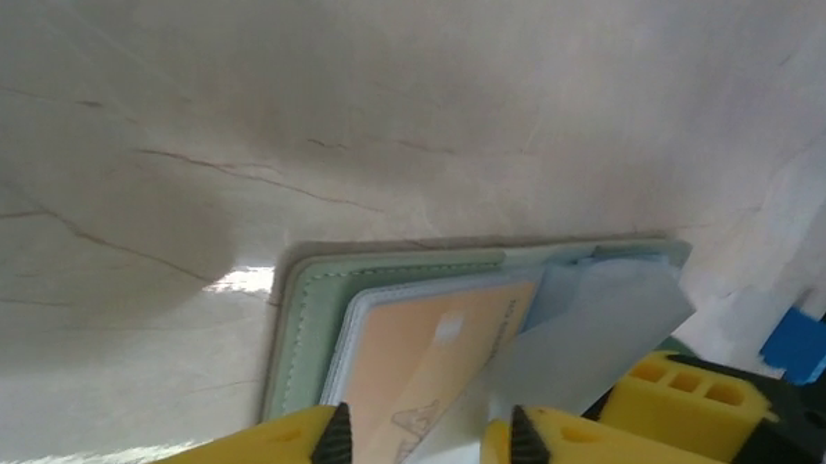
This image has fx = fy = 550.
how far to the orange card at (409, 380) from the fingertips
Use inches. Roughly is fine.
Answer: 2 inches
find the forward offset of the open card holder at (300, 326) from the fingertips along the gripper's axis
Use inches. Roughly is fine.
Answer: 1 inch
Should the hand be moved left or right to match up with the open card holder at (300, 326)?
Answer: left
